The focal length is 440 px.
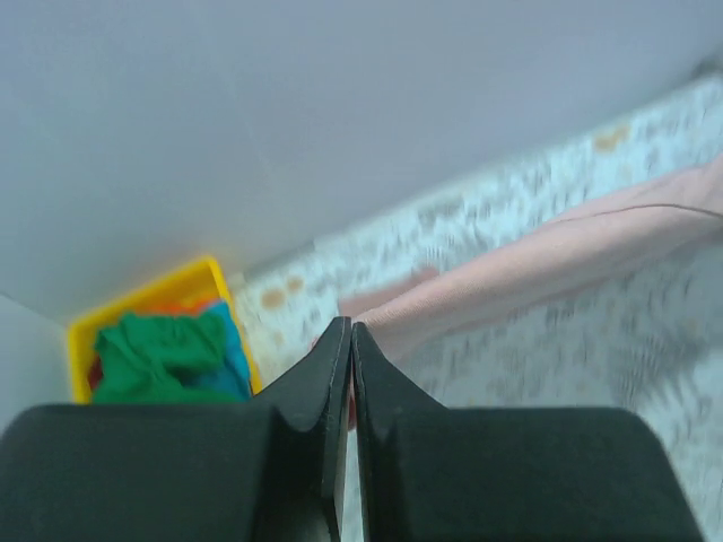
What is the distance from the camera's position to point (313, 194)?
0.667m

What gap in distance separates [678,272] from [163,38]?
2.312 feet

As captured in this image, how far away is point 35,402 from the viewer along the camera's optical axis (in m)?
0.538

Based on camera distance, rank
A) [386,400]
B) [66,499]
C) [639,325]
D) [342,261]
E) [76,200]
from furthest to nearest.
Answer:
[342,261] > [639,325] > [76,200] > [386,400] > [66,499]

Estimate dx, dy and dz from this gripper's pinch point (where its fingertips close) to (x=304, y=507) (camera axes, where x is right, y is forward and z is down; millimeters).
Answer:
(-5, -95, 11)

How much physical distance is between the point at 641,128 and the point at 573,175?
0.159 meters

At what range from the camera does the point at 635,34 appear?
66.6 centimetres

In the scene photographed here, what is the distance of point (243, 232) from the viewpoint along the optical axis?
670 mm

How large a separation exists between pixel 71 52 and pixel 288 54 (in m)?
0.209

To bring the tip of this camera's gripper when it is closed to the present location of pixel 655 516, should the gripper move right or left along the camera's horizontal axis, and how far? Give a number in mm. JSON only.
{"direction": "right", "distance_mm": 21}

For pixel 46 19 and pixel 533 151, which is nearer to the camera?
pixel 46 19

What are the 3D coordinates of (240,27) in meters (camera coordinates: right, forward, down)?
(-0.114, 0.444, -0.250)

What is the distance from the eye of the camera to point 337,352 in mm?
110

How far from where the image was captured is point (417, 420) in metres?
0.032

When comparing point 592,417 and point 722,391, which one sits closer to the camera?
point 592,417

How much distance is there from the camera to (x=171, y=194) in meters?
0.567

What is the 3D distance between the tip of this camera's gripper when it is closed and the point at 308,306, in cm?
54.1

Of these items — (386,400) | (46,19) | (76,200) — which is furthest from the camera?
(76,200)

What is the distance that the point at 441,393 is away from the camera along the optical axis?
1.930ft

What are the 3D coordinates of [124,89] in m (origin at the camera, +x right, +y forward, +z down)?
(-0.231, 0.445, -0.188)

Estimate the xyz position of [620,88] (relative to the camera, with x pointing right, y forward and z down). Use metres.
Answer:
(0.462, 0.753, -0.321)

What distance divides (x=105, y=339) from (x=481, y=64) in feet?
2.038

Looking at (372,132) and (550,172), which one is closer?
(372,132)

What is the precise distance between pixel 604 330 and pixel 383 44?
0.466 metres

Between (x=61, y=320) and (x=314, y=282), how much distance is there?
385 mm

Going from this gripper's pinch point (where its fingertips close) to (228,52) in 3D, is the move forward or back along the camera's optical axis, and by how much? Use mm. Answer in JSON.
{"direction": "forward", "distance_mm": 309}

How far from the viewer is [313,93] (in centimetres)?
53.4
